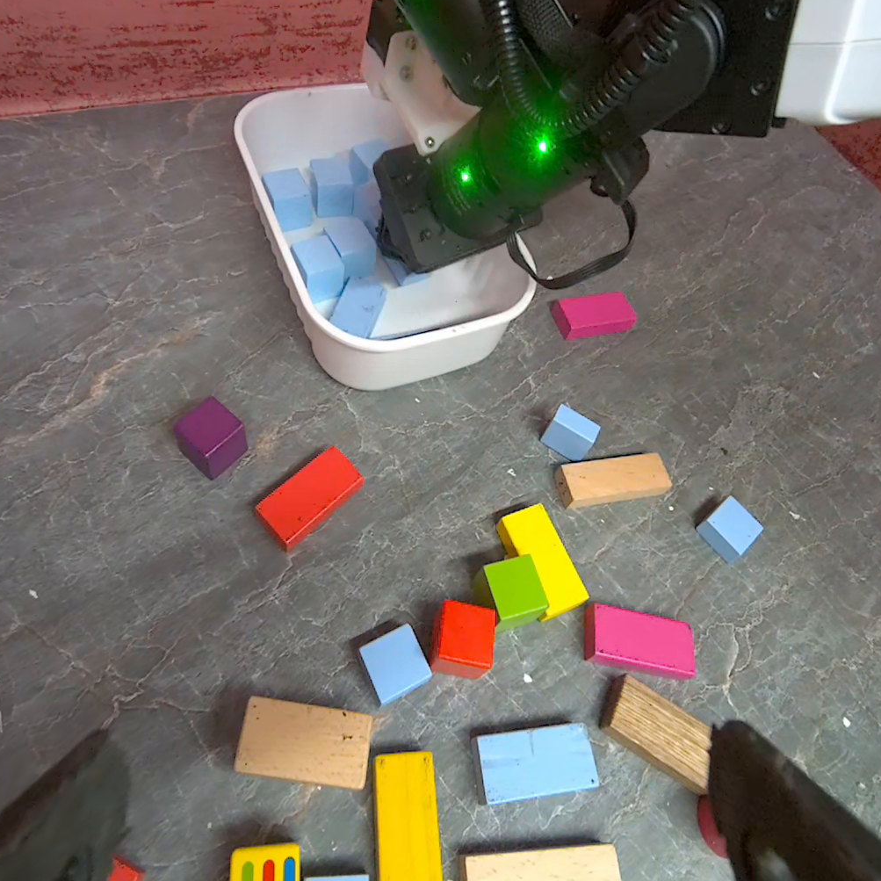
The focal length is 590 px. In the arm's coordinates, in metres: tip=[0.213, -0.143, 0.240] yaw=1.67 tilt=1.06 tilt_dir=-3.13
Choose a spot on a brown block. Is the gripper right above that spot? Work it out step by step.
Brown block: pixel (305, 744)
Where the gripper would land: (341, 809)
Error right in the picture ≈ -0.020 m
Error up in the picture ≈ 0.023 m
Picture right, in the arm's axes = (cos(yaw), sin(yaw)) = (cos(1.67), sin(1.67)) = (-0.099, 0.995)
Picture up, in the arm's axes = (-sin(yaw), cos(yaw)) = (-0.995, -0.099)
Move = error right · picture right + error up · picture up = -0.020 · (-0.099, 0.995) + 0.023 · (-0.995, -0.099) = (-0.021, -0.022) m
Goal = tip + move = (0.213, -0.143) + (-0.021, -0.022) = (0.192, -0.165) m
Distance to move = √((-0.021)² + (-0.022)²) = 0.030 m
Lined up (within 0.02 m)? 0.030 ≥ 0.02, so no
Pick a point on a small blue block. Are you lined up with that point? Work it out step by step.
Small blue block: pixel (533, 762)
Where the gripper would land: (341, 809)
Error right in the picture ≈ 0.094 m
Error up in the picture ≈ 0.019 m
Picture right, in the arm's axes = (cos(yaw), sin(yaw)) = (cos(1.67), sin(1.67)) = (-0.099, 0.995)
Picture up, in the arm's axes = (-sin(yaw), cos(yaw)) = (-0.995, -0.099)
Move = error right · picture right + error up · picture up = 0.094 · (-0.099, 0.995) + 0.019 · (-0.995, -0.099) = (-0.028, 0.092) m
Goal = tip + move = (0.213, -0.143) + (-0.028, 0.092) = (0.185, -0.051) m
Distance to move = √((-0.028)² + 0.092²) = 0.096 m
Lined up (within 0.02 m)? 0.096 ≥ 0.02, so no
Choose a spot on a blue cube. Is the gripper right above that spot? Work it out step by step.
Blue cube: pixel (726, 528)
Where the gripper would land: (341, 809)
Error right in the picture ≈ 0.240 m
Error up in the picture ≈ 0.148 m
Picture right, in the arm's axes = (cos(yaw), sin(yaw)) = (cos(1.67), sin(1.67)) = (-0.099, 0.995)
Picture up, in the arm's axes = (-sin(yaw), cos(yaw)) = (-0.995, -0.099)
Move = error right · picture right + error up · picture up = 0.240 · (-0.099, 0.995) + 0.148 · (-0.995, -0.099) = (-0.171, 0.224) m
Goal = tip + move = (0.213, -0.143) + (-0.171, 0.224) = (0.042, 0.081) m
Distance to move = √((-0.171)² + 0.224²) = 0.282 m
Lined up (within 0.02 m)? 0.282 ≥ 0.02, so no
